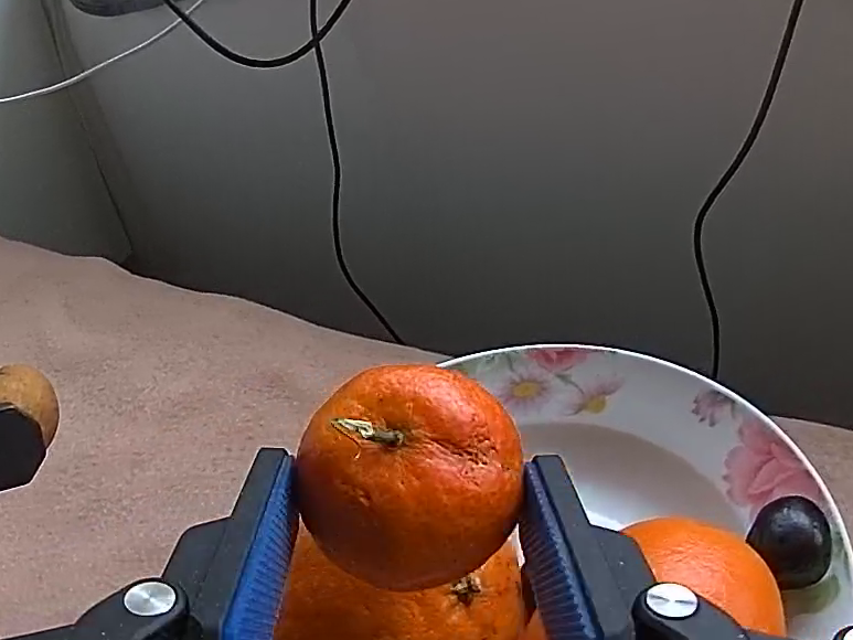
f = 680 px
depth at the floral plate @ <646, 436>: 21.6 centimeters
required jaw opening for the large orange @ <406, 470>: 3.8 centimeters
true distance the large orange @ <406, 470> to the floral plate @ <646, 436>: 13.9 centimeters
